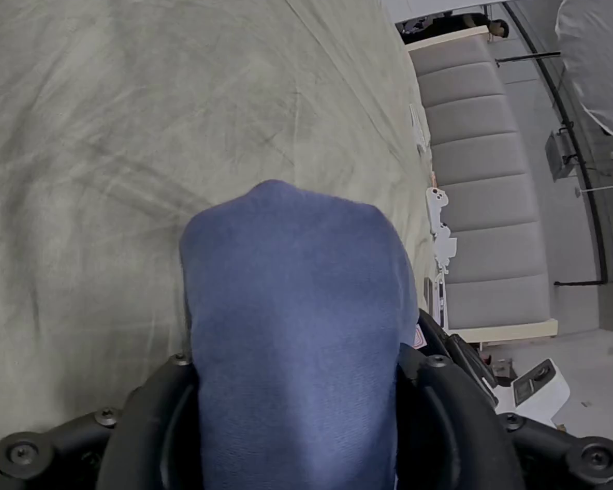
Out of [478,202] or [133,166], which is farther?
[478,202]

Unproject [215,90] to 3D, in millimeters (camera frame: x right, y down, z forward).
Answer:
(-39, -65, 110)

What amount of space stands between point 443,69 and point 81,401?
4.232 ft

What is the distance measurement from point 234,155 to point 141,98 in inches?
1.93

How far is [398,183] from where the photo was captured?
40.1cm

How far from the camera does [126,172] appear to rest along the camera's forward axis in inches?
3.15

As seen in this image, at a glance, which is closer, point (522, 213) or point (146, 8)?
point (146, 8)

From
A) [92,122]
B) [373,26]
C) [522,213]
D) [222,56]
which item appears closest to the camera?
[92,122]

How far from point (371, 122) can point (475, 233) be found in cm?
72.4

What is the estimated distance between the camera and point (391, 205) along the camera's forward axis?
35.1cm

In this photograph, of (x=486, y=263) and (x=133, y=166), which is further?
(x=486, y=263)

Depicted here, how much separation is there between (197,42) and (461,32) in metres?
1.330

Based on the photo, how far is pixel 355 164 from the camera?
25.1 cm

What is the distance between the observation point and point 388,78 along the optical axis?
469 millimetres

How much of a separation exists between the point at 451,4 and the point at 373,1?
94.86 inches

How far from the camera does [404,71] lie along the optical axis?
720 mm

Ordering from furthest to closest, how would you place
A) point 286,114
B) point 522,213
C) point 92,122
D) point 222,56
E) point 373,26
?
point 522,213 > point 373,26 > point 286,114 > point 222,56 > point 92,122

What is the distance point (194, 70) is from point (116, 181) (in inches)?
2.24

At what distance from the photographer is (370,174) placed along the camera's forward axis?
0.287 metres

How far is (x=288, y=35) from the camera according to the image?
162 millimetres

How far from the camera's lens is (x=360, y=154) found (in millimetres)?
266

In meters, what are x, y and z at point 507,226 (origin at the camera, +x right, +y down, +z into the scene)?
(0.642, -0.045, 0.803)

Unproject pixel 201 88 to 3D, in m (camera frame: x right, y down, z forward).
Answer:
(-0.043, -0.063, 0.103)
